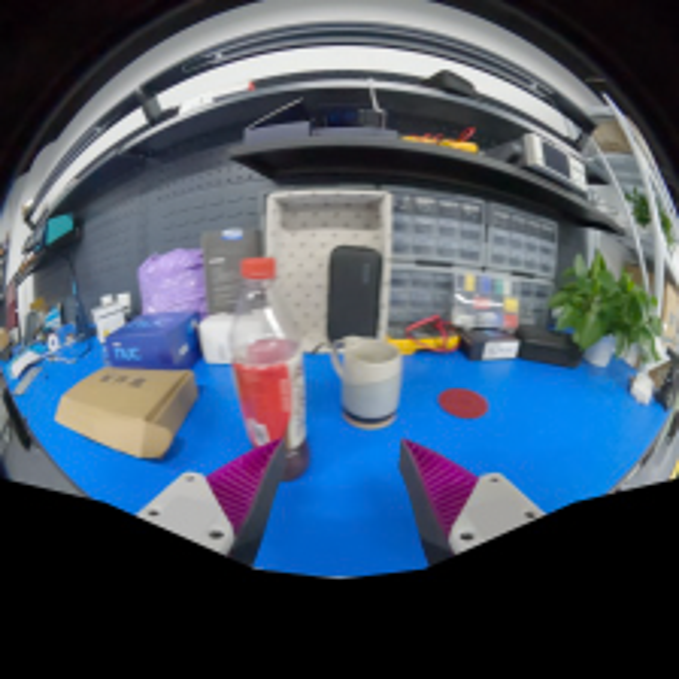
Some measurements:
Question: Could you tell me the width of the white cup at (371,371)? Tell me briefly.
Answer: Around 78 mm, I'd say.

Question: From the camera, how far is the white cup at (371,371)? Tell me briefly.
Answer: It's 325 mm away.

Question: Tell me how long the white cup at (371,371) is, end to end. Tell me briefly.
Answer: 126 mm.

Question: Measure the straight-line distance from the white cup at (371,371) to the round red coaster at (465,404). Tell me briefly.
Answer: ~201 mm

